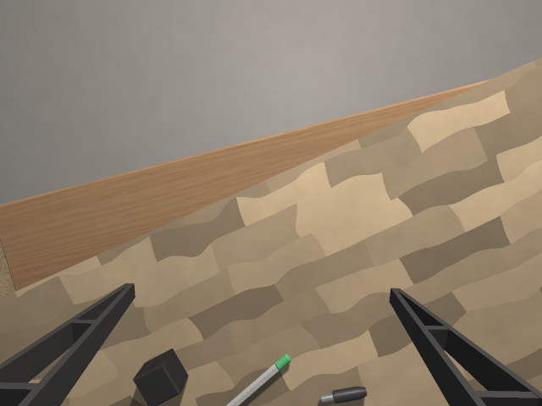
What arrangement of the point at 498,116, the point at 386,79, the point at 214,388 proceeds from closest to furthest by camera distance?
the point at 498,116
the point at 214,388
the point at 386,79

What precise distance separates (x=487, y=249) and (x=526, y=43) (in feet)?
3.376

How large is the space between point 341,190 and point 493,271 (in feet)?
0.448

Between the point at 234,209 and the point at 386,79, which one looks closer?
the point at 234,209

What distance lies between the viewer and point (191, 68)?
103.3 cm

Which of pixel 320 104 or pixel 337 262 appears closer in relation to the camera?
pixel 337 262

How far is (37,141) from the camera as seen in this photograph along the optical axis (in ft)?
3.467

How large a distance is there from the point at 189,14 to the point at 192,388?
3.326 ft

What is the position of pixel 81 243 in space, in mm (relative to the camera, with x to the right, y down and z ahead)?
(-153, 33, 291)

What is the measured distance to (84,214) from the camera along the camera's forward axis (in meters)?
0.289

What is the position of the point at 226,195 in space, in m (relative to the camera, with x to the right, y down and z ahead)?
(-0.035, -0.006, 0.286)

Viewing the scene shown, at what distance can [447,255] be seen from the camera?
28.5cm

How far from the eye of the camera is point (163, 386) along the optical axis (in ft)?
0.885

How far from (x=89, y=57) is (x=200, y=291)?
100.6 centimetres

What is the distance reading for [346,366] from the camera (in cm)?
29.3

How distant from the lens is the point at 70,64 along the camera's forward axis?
103.8 centimetres

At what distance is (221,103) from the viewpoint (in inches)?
40.87
